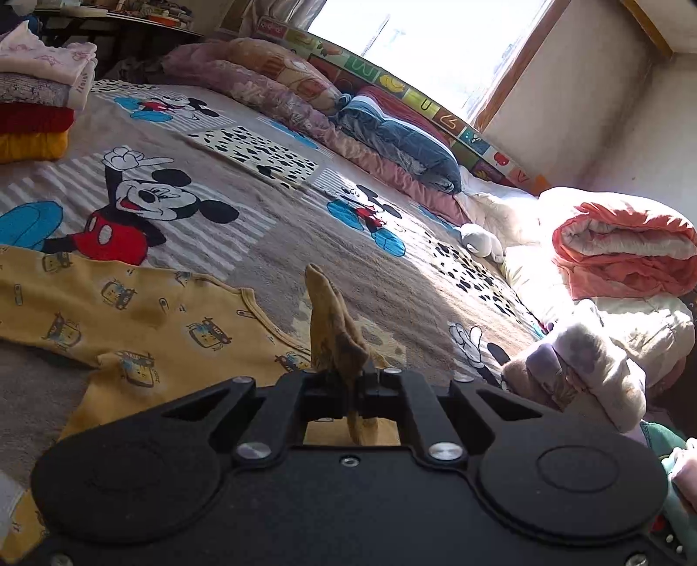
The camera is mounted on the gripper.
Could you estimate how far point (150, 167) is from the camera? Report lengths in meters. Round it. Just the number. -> 0.39
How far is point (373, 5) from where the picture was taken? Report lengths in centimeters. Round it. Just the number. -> 120
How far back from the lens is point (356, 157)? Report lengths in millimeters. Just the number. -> 1106
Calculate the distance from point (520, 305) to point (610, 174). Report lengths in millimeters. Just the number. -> 1277
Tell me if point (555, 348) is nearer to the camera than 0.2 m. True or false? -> false
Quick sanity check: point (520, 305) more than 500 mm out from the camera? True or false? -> true
